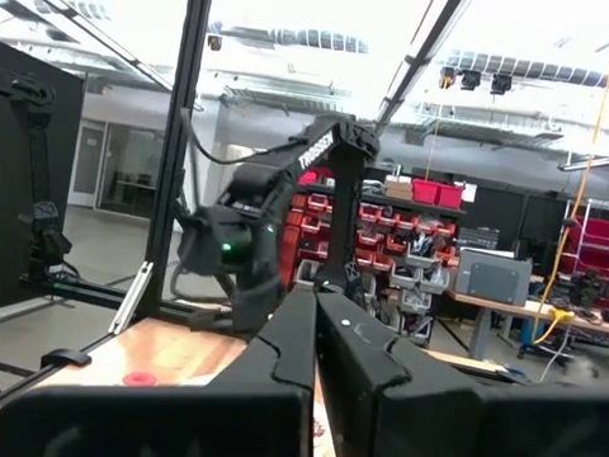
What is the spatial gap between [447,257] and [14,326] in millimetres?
2592

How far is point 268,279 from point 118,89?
490.7cm

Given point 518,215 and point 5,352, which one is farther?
point 518,215

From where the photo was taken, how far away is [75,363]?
525 millimetres

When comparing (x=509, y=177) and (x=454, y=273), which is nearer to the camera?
(x=454, y=273)

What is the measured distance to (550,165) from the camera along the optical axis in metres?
4.598

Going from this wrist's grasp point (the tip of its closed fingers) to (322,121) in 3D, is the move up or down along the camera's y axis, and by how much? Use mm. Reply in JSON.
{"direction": "up", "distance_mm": 178}

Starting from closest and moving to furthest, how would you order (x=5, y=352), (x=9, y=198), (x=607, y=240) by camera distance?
(x=5, y=352) → (x=9, y=198) → (x=607, y=240)

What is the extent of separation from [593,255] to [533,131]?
145.1cm

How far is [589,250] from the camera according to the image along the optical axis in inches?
144.24

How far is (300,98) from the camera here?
15.333 feet

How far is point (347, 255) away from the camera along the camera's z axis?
0.723 meters

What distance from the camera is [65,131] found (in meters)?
2.810

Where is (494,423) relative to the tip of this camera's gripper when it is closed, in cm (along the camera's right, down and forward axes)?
(1.4, -0.3, -7.4)

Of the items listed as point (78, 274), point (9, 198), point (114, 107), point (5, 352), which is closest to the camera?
point (78, 274)

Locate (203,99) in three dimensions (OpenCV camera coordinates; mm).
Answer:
(-1155, -1466, 4604)

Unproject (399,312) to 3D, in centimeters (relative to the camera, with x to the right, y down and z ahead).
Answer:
(48.9, 44.2, 219.3)

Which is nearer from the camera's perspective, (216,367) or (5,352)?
(216,367)

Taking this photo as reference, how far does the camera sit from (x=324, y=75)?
4.506 metres

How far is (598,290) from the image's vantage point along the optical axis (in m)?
2.635

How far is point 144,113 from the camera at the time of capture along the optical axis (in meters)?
4.565

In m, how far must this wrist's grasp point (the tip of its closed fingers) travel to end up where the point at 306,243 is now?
2.298

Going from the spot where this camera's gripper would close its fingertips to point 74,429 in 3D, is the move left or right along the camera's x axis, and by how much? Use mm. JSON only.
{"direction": "left", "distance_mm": 21}

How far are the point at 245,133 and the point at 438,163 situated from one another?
7.171 ft

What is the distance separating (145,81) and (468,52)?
131.82 inches

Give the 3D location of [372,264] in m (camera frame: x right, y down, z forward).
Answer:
(0.350, 0.190, 2.195)

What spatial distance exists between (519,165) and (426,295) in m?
3.140
